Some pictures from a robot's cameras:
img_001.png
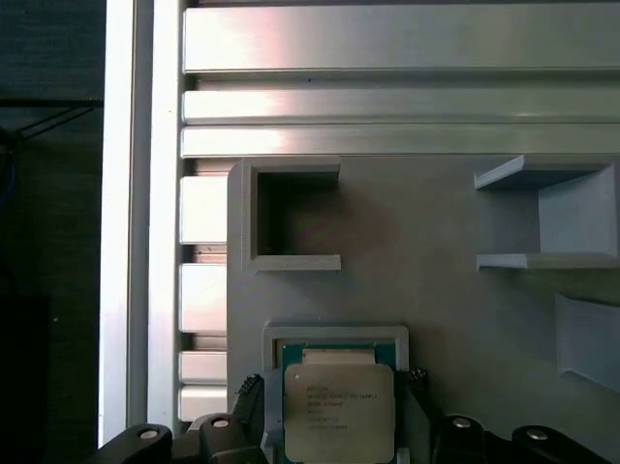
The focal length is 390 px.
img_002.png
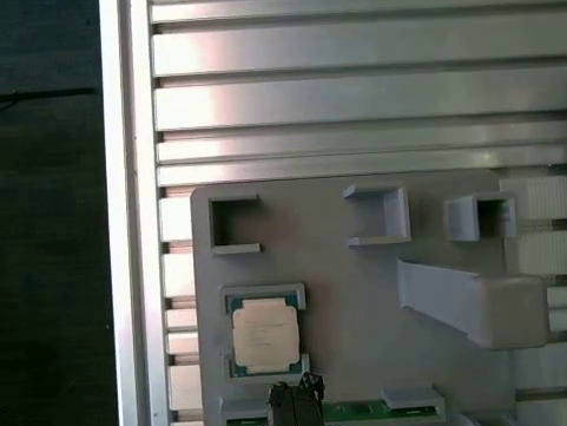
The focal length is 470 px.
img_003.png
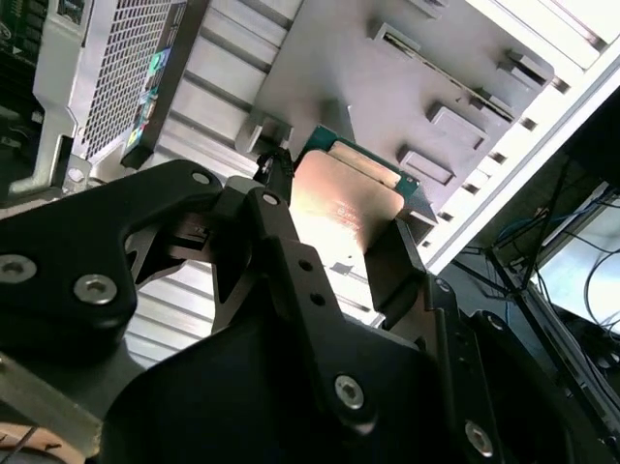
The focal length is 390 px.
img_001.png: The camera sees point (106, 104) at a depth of 17.8 cm.
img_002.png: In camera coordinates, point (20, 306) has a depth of 113.4 cm.
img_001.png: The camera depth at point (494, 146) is 17.2 cm.
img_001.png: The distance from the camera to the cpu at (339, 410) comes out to 14.6 cm.
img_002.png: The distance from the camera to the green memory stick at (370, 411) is 30.8 cm.
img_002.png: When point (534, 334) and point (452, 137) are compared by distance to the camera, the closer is point (534, 334).
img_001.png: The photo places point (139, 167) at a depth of 17.8 cm.
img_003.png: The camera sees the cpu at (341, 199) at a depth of 15.0 cm.
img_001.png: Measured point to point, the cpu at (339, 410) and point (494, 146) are 13.2 cm apart.
